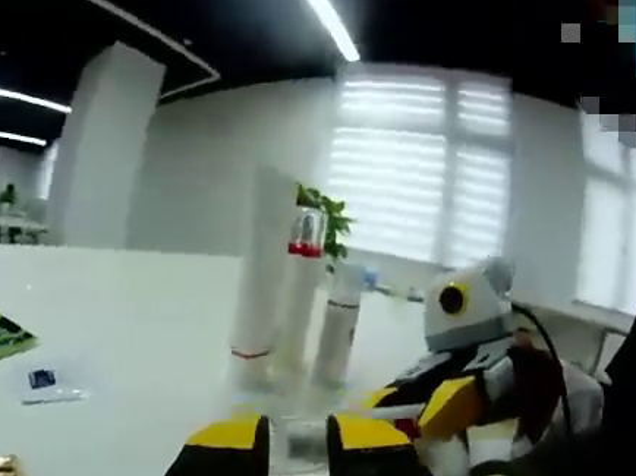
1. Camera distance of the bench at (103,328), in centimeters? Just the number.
28.5
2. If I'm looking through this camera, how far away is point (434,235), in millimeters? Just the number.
2388
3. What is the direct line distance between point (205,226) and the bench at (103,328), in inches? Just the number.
118.1
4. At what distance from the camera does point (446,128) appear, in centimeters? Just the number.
243.0
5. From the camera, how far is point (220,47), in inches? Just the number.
106.2
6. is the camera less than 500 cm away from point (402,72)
Yep.
